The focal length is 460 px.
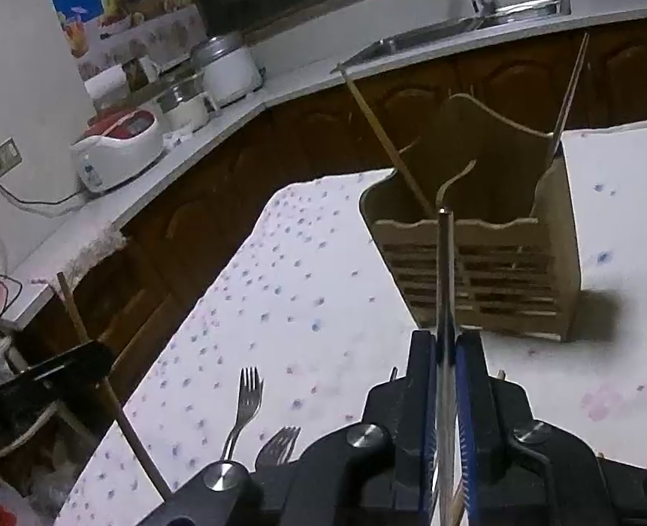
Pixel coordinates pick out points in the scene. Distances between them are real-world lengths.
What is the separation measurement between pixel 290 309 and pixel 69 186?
4.644 ft

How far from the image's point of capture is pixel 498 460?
0.070 m

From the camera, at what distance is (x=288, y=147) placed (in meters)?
1.700

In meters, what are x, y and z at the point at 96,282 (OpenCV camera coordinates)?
(-0.599, 0.061, 1.104)

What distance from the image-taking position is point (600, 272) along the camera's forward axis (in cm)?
35.1

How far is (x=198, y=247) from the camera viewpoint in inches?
55.48

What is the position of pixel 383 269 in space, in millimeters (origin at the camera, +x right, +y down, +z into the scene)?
(66, 7, 504)

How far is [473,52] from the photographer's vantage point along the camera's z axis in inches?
46.18

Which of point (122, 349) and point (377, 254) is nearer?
point (377, 254)

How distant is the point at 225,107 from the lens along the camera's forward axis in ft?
6.115

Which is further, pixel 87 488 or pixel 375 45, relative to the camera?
pixel 375 45

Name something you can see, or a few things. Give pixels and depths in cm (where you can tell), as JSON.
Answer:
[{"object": "metal chopstick", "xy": [445, 265]}, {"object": "wooden utensil holder", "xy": [483, 265], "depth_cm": 32.0}]

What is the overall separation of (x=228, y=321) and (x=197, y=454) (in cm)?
19.1

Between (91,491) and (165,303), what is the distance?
0.887 metres

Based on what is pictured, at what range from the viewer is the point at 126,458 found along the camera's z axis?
0.446 m

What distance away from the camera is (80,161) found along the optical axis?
1.430m

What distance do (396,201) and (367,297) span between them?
0.139m

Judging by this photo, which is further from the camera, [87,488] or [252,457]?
[87,488]
